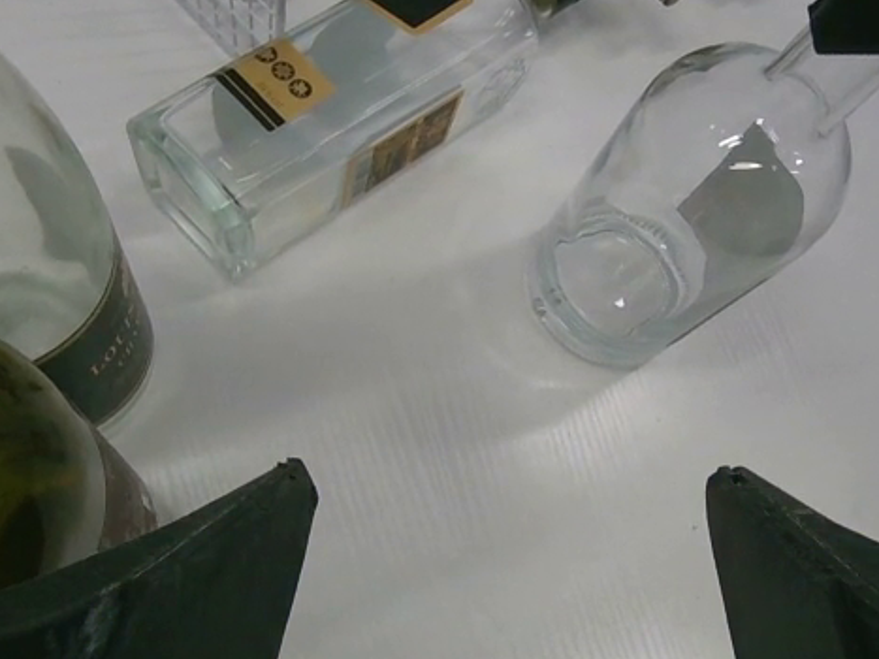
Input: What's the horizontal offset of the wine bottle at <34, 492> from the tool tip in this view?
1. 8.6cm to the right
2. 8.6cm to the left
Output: 2
